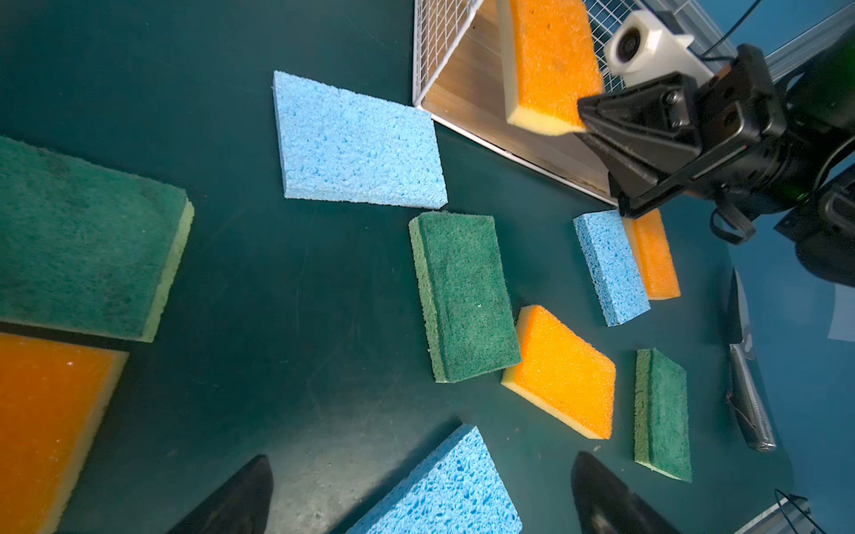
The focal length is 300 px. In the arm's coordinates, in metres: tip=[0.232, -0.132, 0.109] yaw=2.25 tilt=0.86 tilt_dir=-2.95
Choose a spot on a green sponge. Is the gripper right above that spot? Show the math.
Green sponge: pixel (473, 343)
Going straight down, the gripper lands at: (344, 413)
Gap right in the image ≈ 0.082 m
Gap up in the image ≈ 0.039 m
Image right, in the arm's axes = (cos(yaw), sin(yaw)) = (cos(2.25), sin(2.25)) = (-0.628, 0.778)
Image up, in the arm's axes = (-sin(yaw), cos(yaw)) = (-0.778, -0.628)
Move = gap right · image right + gap up · image up = 0.082 · (-0.628, 0.778) + 0.039 · (-0.778, -0.628) = (-0.082, 0.039) m
Goal = tip + move = (0.232, -0.132) + (-0.082, 0.039) = (0.150, -0.093) m
Distance to move = √((-0.082)² + 0.039²) = 0.091 m
Lined up (within 0.02 m)? 0.091 ≥ 0.02, so no
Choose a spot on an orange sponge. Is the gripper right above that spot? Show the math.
Orange sponge: pixel (562, 377)
Going straight down, the gripper lands at: (344, 413)
Gap right in the image ≈ 0.176 m
Gap up in the image ≈ 0.017 m
Image right, in the arm's axes = (cos(yaw), sin(yaw)) = (cos(2.25), sin(2.25)) = (-0.628, 0.778)
Image up, in the arm's axes = (-sin(yaw), cos(yaw)) = (-0.778, -0.628)
Move = gap right · image right + gap up · image up = 0.176 · (-0.628, 0.778) + 0.017 · (-0.778, -0.628) = (-0.124, 0.126) m
Goal = tip + move = (0.232, -0.132) + (-0.124, 0.126) = (0.108, -0.006) m
Distance to move = √((-0.124)² + 0.126²) = 0.177 m
Lined up (within 0.02 m)? 0.177 ≥ 0.02, so no
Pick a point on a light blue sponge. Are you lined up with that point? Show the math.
Light blue sponge: pixel (601, 232)
Going straight down, the gripper lands at: (344, 413)
Gap right in the image ≈ 0.267 m
Gap up in the image ≈ 0.159 m
Image right, in the arm's axes = (cos(yaw), sin(yaw)) = (cos(2.25), sin(2.25)) = (-0.628, 0.778)
Image up, in the arm's axes = (-sin(yaw), cos(yaw)) = (-0.778, -0.628)
Move = gap right · image right + gap up · image up = 0.267 · (-0.628, 0.778) + 0.159 · (-0.778, -0.628) = (-0.291, 0.108) m
Goal = tip + move = (0.232, -0.132) + (-0.291, 0.108) = (-0.059, -0.024) m
Distance to move = √((-0.291)² + 0.108²) = 0.310 m
Lined up (within 0.02 m)? 0.310 ≥ 0.02, so no
